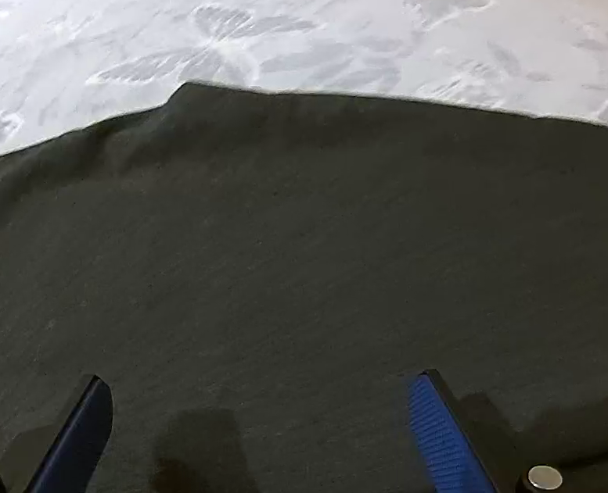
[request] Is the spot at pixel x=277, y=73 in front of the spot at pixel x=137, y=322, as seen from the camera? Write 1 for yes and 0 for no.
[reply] 0
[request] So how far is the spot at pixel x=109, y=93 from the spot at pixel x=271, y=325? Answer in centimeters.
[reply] 20.3
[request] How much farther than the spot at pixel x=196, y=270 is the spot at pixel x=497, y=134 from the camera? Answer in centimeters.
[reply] 6.1
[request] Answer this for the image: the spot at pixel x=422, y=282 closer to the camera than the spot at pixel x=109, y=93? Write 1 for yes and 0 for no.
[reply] 1
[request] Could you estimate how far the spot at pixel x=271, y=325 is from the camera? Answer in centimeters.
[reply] 17.1
